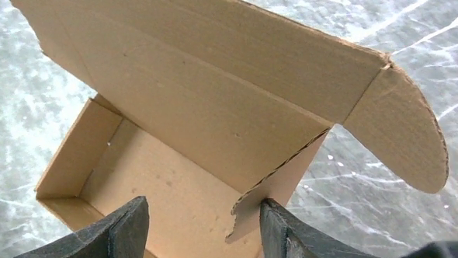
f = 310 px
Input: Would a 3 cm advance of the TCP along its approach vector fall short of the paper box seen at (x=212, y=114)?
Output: yep
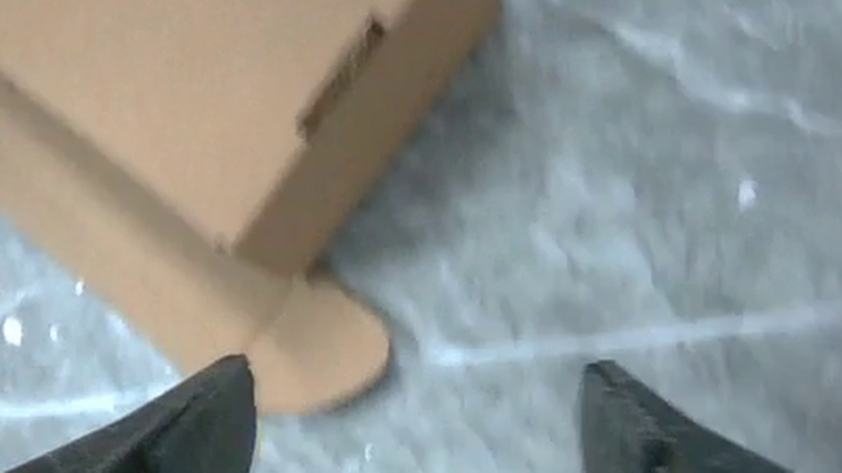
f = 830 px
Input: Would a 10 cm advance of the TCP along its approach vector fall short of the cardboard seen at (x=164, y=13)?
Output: nope
